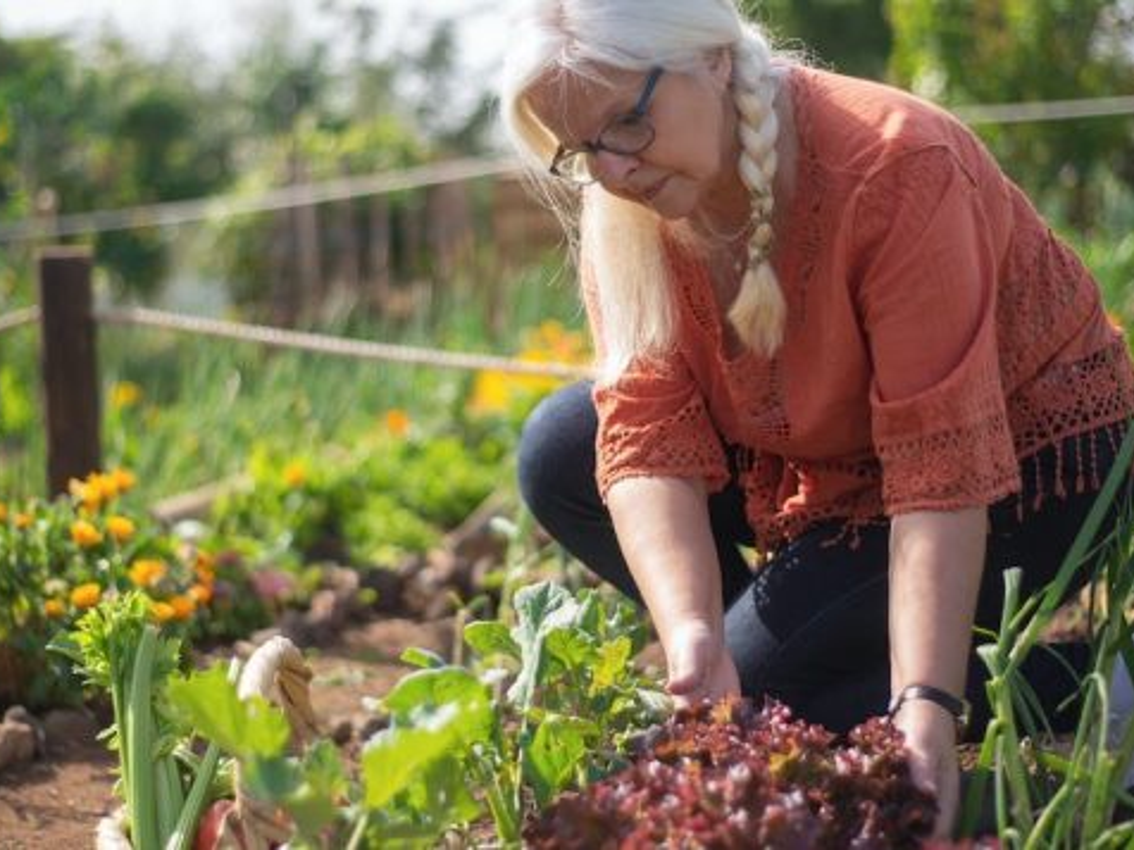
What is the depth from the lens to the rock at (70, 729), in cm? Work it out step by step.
Edges: (41, 728), (99, 728)
Physical size across the view ≈ 9.5 cm
Size in pixels = 99 - 41 = 58 px
Focal length ≈ 1780 px
Depth = focal length · physical size / size in pixels = 1780 · 9.5 / 58 = 291.6 cm
